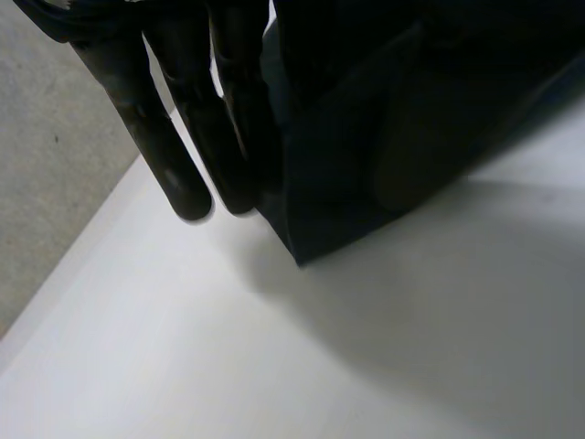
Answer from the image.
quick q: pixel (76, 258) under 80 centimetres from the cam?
yes
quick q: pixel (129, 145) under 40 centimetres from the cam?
no
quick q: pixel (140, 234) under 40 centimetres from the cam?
yes
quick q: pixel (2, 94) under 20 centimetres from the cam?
no
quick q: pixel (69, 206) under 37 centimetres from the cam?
no
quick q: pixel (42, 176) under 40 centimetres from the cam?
no
